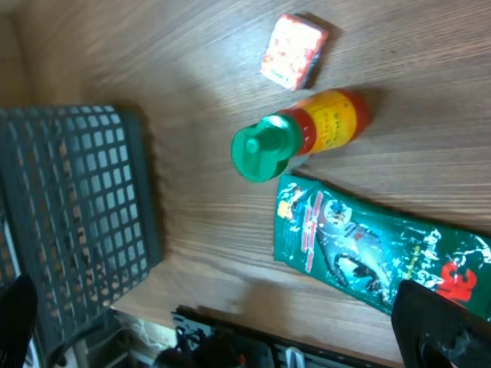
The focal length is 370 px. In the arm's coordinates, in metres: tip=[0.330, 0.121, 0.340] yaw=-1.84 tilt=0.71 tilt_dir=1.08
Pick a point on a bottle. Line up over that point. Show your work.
Bottle: at (313, 127)
Going straight down, the gripper lands at: (454, 120)
Error right in the picture ≈ -0.087 m
Error up in the picture ≈ -0.002 m
Picture right, in the arm's axes = (cos(yaw), sin(yaw)) = (cos(-1.84), sin(-1.84)) = (-0.266, -0.964)
Picture up, in the arm's axes = (-sin(yaw), cos(yaw)) = (0.964, -0.266)
Move = error right × picture right + error up × picture up = -0.087 × (-0.266, -0.964) + (-0.002) × (0.964, -0.266) = (0.021, 0.084) m
New position = tip + move = (0.330, 0.121) + (0.021, 0.084) = (0.351, 0.205) m
Length of the move = √(0.021² + 0.084²) = 0.087 m
Lined up to begin with (within 0.02 m)? 0.087 ≥ 0.02, so no
